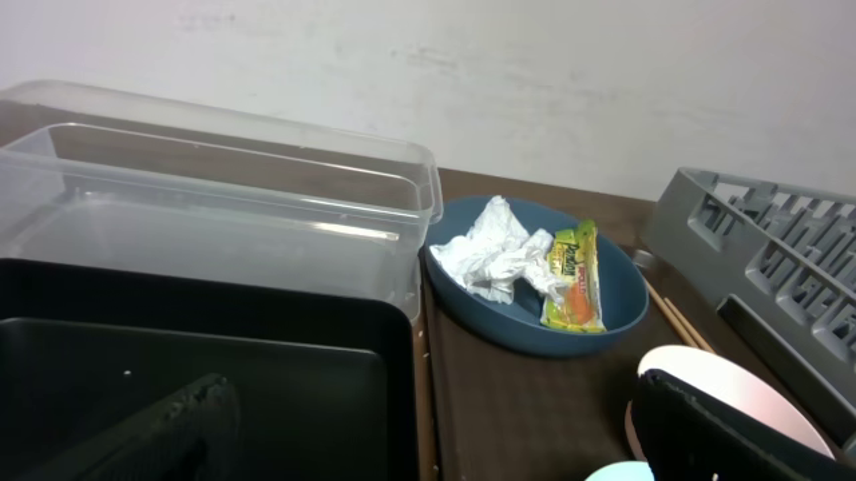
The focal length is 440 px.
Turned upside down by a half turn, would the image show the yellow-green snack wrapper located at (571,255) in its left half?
yes
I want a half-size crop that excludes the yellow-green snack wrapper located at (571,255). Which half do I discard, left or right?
right
